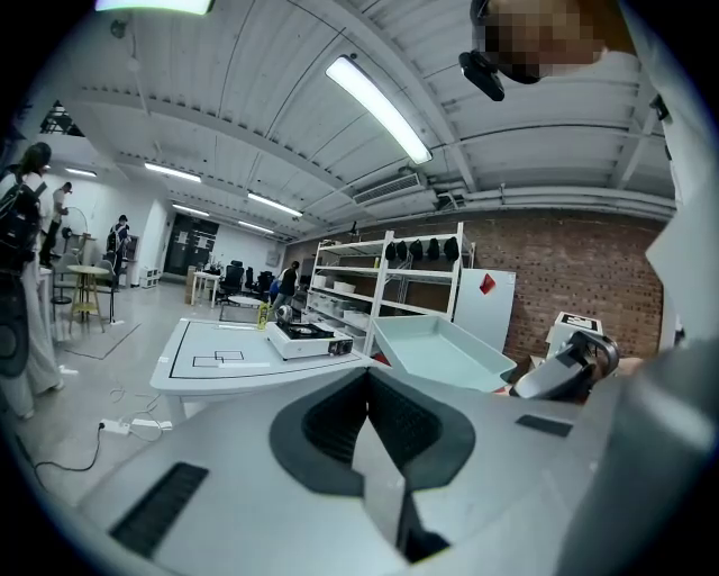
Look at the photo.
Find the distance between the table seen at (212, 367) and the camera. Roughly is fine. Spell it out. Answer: Thirty-eight centimetres.
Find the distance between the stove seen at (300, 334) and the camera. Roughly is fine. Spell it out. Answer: Sixty-six centimetres.
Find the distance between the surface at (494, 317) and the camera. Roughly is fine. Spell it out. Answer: One hundred thirty-two centimetres.
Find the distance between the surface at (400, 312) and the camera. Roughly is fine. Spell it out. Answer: Two hundred fifty-two centimetres.
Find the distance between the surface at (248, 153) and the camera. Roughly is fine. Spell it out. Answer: Two hundred four centimetres.
